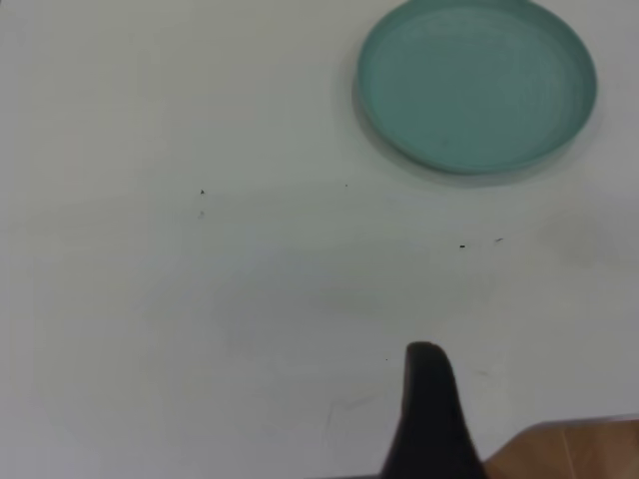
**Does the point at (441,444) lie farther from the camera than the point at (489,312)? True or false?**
False

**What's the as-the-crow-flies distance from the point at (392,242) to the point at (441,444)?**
38.4 cm

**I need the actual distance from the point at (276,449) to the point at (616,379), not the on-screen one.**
23.4 cm

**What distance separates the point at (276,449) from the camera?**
40.8 cm

